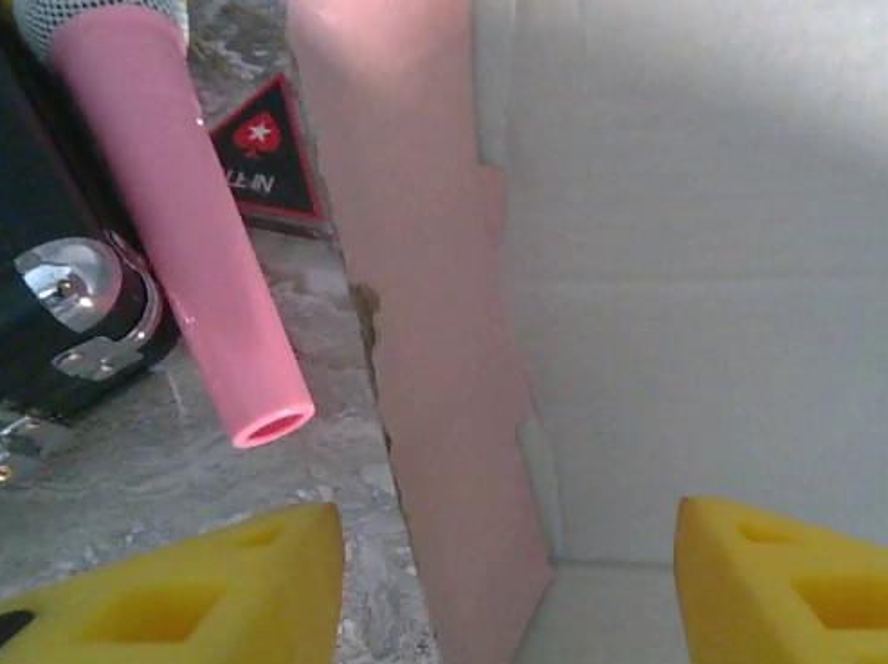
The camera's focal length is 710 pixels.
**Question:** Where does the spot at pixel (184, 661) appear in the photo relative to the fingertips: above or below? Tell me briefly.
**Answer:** The spot at pixel (184, 661) appears below the fingertips in the photo.

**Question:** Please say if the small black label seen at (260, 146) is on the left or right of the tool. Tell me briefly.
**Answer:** Left!

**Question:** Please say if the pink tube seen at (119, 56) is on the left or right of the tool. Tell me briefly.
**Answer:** Left!

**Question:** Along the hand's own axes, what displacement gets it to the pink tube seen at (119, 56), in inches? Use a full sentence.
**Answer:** It's 4.3 inches left, 1.6 inches up and 5.4 inches forward in the gripper's frame.

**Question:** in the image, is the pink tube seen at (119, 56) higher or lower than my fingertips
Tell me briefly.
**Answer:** The pink tube seen at (119, 56) is higher in the image.

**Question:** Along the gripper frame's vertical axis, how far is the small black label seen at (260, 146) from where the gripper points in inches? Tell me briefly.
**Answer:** 0.4 inches up.

